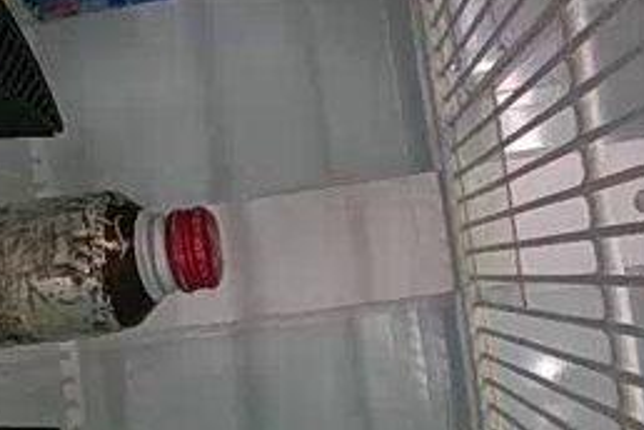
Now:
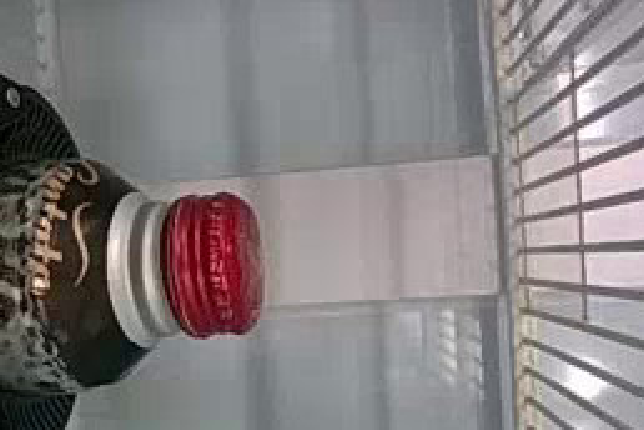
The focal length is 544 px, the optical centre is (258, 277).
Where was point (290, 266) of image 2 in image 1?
[271, 280]
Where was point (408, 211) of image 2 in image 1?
[370, 224]
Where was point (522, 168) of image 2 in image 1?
[463, 181]
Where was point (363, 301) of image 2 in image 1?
[337, 306]
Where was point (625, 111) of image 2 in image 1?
[547, 125]
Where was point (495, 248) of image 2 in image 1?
[448, 251]
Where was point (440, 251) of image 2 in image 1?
[401, 257]
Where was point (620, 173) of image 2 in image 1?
[546, 180]
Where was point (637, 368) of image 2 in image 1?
[577, 346]
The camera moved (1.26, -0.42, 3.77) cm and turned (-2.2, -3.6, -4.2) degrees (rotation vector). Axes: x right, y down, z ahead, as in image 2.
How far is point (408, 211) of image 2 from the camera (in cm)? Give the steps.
Match in image 1: (370, 224)
Lens distortion: small
Without the rotation = (370, 224) rotated by (2.2, 3.6, 4.2) degrees = (411, 212)
Disparity in x = 411 - 408 = 3 px, too small to triangulate
Depth by eye ~ 32.3 cm
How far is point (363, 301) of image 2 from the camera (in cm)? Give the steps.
Match in image 1: (337, 306)
Lens distortion: small
Without the rotation = (337, 306) rotated by (2.2, 3.6, 4.2) degrees = (370, 292)
Disparity in y = 292 - 301 = -9 px, too small to triangulate
Depth by eye ~ 33.2 cm
